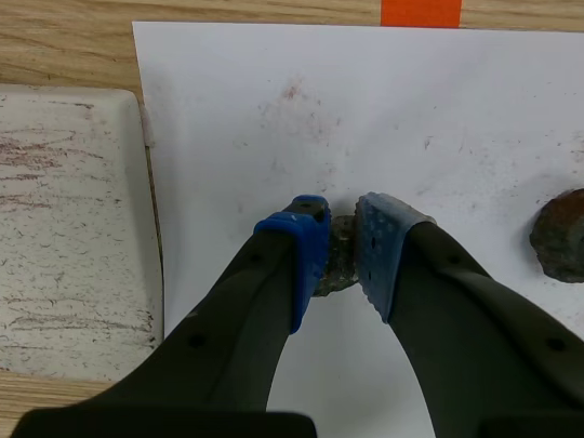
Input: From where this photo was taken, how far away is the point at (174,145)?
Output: About 124mm from the camera.
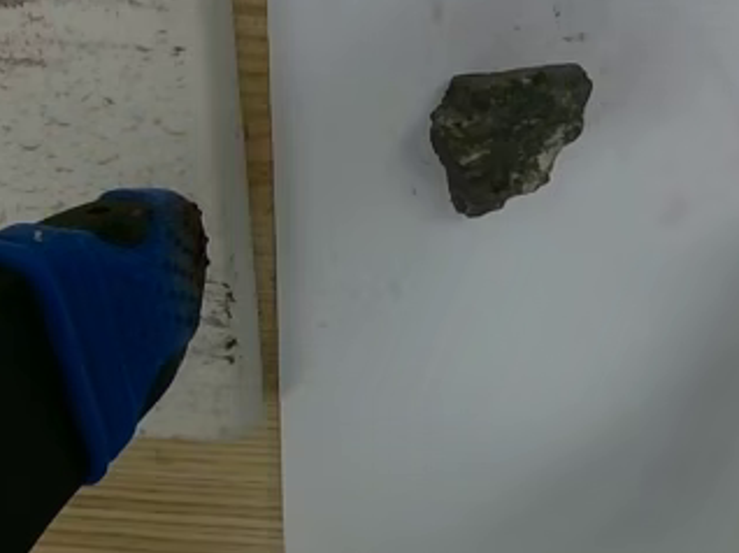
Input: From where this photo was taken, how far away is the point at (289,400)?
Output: About 177mm from the camera.
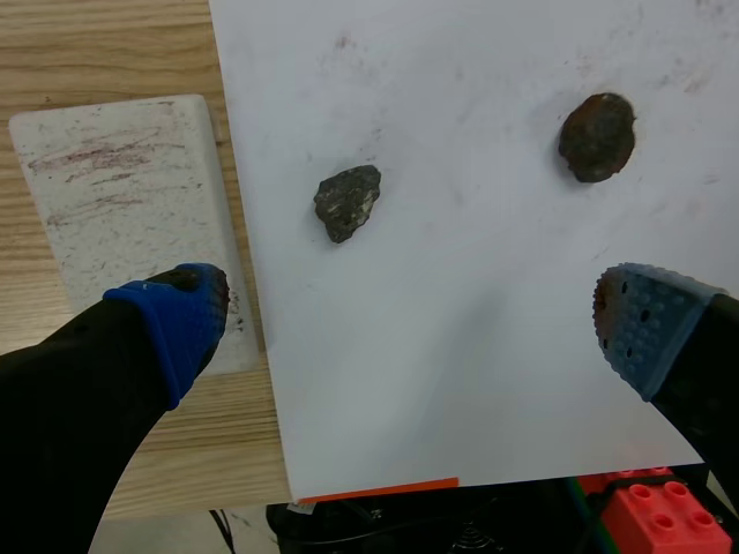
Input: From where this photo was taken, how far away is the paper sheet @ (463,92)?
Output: About 155mm from the camera.
